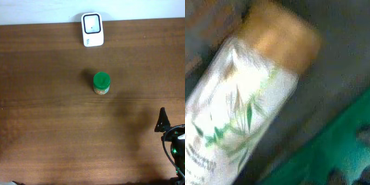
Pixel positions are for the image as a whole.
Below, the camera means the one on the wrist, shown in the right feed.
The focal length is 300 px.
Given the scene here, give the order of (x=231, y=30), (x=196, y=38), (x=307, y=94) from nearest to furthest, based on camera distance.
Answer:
(x=196, y=38) < (x=231, y=30) < (x=307, y=94)

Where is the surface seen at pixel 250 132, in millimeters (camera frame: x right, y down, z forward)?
(-16, 23, 176)

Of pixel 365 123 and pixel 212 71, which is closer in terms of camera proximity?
pixel 212 71

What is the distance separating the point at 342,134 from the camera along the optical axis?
8.00 inches

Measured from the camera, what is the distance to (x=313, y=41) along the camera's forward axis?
172 mm

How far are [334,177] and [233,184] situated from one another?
2.66 inches

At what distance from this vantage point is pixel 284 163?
0.676 ft

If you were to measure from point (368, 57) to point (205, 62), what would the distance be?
107 millimetres

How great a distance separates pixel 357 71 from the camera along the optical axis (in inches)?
8.38

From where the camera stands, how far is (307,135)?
0.214 metres

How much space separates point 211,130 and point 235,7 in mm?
71

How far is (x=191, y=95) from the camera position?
0.186 meters

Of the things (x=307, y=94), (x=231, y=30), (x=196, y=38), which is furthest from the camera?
(x=307, y=94)

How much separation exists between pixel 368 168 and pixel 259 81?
9.0 cm

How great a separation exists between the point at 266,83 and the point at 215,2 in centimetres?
5.1

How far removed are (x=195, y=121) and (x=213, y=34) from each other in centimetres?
5.3

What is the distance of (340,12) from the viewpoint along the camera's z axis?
212mm

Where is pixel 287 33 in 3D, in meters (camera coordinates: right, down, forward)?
(0.004, -0.031, 0.163)

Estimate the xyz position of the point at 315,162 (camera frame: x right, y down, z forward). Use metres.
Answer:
(0.023, 0.045, 0.203)

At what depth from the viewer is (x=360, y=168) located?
20.1cm

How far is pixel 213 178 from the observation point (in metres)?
0.178

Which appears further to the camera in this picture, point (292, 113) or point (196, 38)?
point (292, 113)

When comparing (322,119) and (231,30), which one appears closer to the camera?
(231,30)
